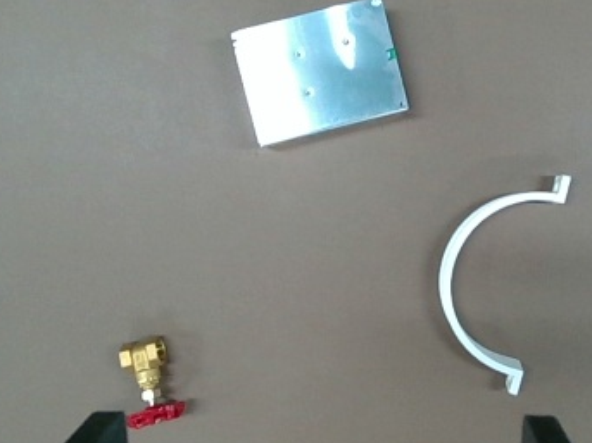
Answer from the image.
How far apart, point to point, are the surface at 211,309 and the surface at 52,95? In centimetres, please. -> roughly 23.9 centimetres
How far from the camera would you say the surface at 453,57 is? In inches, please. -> Estimated at 23.0 inches.
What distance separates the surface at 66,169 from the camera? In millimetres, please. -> Somewhere near 623 millimetres.
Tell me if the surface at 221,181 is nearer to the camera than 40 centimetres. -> No
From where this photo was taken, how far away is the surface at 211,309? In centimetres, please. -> It's roughly 62.2 centimetres from the lens.
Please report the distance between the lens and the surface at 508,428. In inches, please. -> I'd estimate 23.9 inches.
